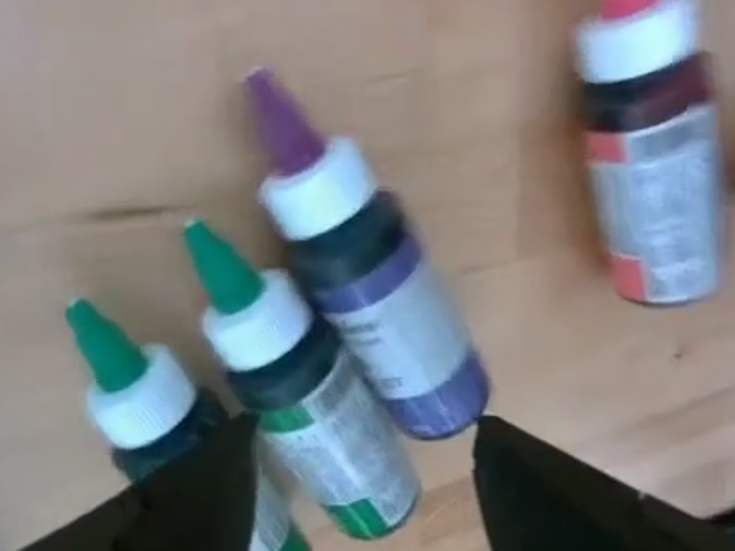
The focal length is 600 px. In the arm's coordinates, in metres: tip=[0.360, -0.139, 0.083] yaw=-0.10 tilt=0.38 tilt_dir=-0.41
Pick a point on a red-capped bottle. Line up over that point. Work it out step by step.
Red-capped bottle: at (654, 163)
Going straight down, the gripper lands at: (268, 316)
Error right in the image ≈ 0.122 m
Error up in the image ≈ 0.031 m
Image right, in the arm's axes = (cos(yaw), sin(yaw)) = (cos(-0.10), sin(-0.10)) = (0.995, -0.100)
Image up, in the arm's axes = (-sin(yaw), cos(yaw)) = (0.100, 0.995)
Move = error right * image right + error up * image up = 0.122 * (0.995, -0.100) + 0.031 * (0.100, 0.995) = (0.124, 0.019) m
Goal = tip + move = (0.360, -0.139) + (0.124, 0.019) = (0.484, -0.120) m
Length of the move = sqrt(0.124^2 + 0.019^2) = 0.125 m
Lined up before the move (within 0.02 m)? 0.125 >= 0.02, so no
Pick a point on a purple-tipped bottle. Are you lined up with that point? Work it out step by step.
Purple-tipped bottle: at (368, 293)
Going straight down, the gripper lands at: (268, 316)
Error right in the image ≈ 0.028 m
Error up in the image ≈ 0.004 m
Image right, in the arm's axes = (cos(yaw), sin(yaw)) = (cos(-0.10), sin(-0.10)) = (0.995, -0.100)
Image up, in the arm's axes = (-sin(yaw), cos(yaw)) = (0.100, 0.995)
Move = error right * image right + error up * image up = 0.028 * (0.995, -0.100) + 0.004 * (0.100, 0.995) = (0.028, 0.001) m
Goal = tip + move = (0.360, -0.139) + (0.028, 0.001) = (0.388, -0.138) m
Length of the move = sqrt(0.028^2 + 0.001^2) = 0.028 m
Lined up (within 0.02 m)? 0.028 >= 0.02, so no
